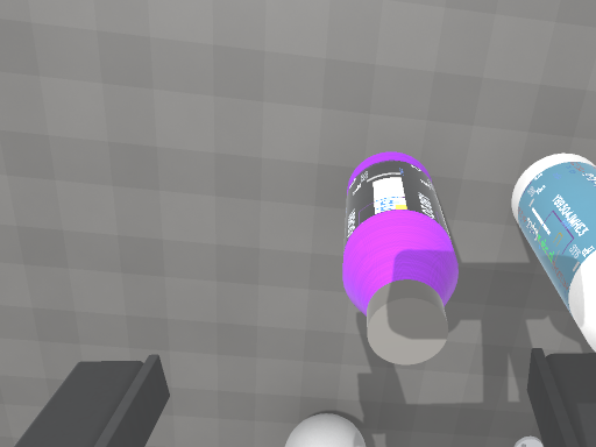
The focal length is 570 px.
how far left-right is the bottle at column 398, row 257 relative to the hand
Right: 1.1 centimeters.

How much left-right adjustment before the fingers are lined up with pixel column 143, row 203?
Left: 13.5 centimeters.

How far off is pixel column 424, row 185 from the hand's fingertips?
19.3 centimeters.

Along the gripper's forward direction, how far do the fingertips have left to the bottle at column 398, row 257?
11.6 centimeters.

